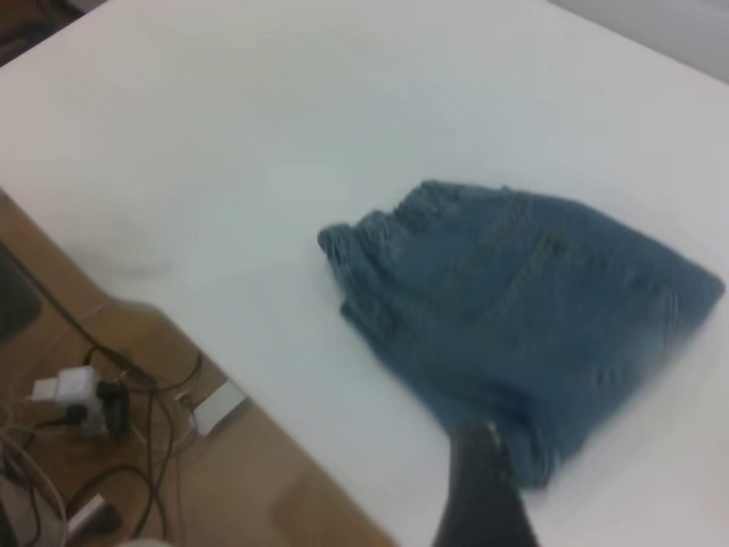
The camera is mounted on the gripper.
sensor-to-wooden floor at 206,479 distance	1442 millimetres
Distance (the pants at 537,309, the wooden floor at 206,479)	1072 millimetres
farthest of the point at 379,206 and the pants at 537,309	The point at 379,206
